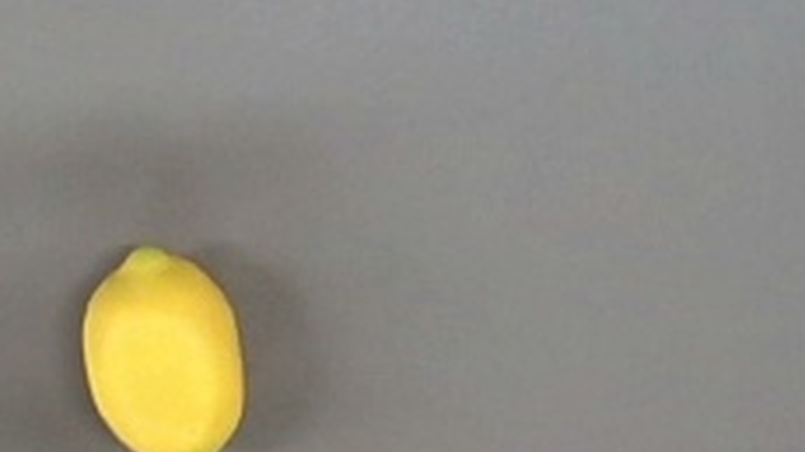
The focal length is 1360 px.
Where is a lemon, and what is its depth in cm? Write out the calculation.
Position in the image: (162, 359)
Edge pixels: (86, 367), (243, 350)
Size in pixels = √((243 − 86)² + (367 − 350)²) = 158 px
Real size ≈ 6.2 cm
Distance from the camera = focal length × real size ÷ size in pixels = 1360 × 6.2 ÷ 158 = 53.4 cm
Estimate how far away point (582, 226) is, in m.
0.56
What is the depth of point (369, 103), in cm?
54.7
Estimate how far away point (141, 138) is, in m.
0.55
